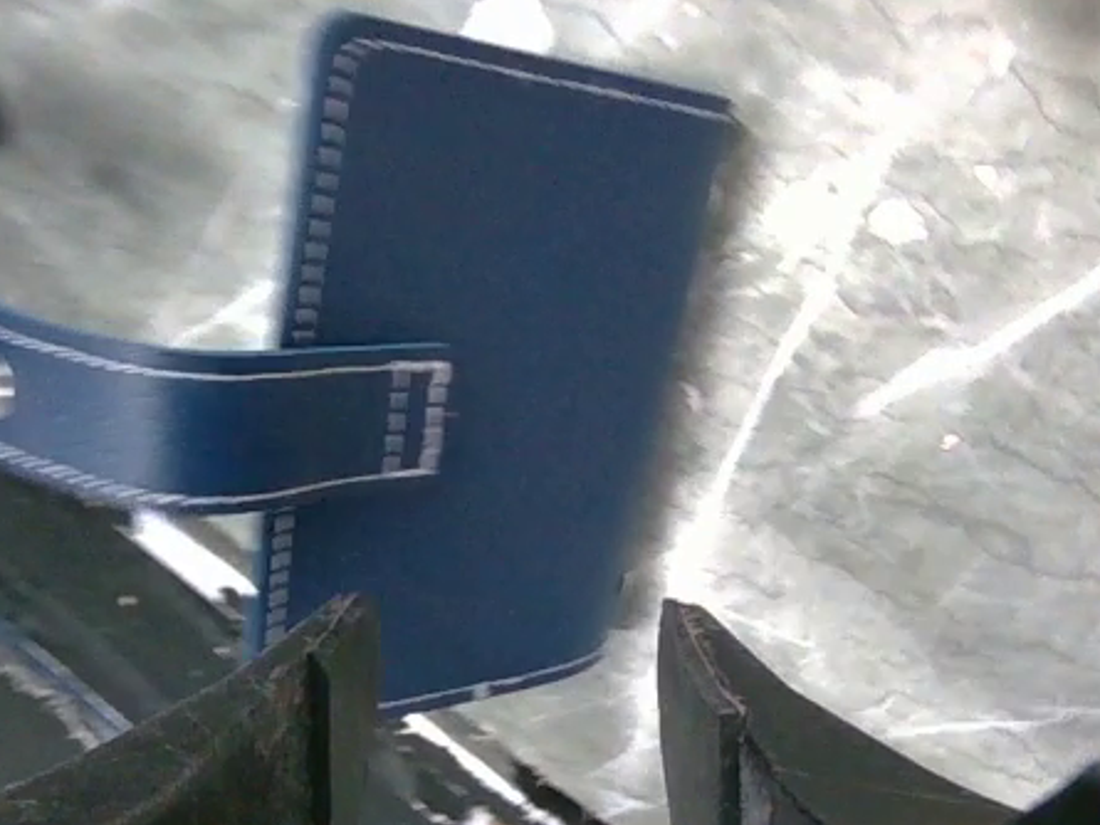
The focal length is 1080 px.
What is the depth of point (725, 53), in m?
0.18
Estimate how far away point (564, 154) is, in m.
0.16
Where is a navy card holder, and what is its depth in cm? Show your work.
Position in the image: (433, 433)
Endpoints: (257, 566), (387, 21)
Apparent span = √((387 − 257)² + (566 − 21)²) = 560 px
True span ≈ 7.8 cm
Distance from the camera = focal length × true span / apparent span = 1080 × 7.8 / 560 = 15.0 cm
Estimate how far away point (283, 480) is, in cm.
14.5
